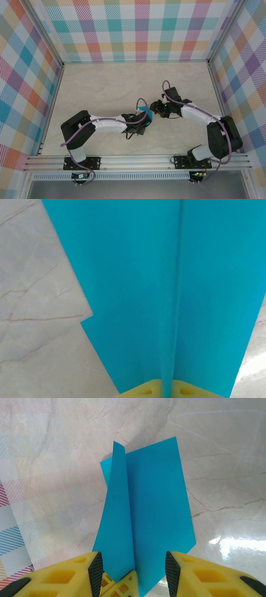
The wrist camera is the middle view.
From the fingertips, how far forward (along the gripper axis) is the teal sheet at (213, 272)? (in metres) Still 0.026m.
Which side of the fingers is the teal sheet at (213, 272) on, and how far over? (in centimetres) 2.1cm to the right, more or less.
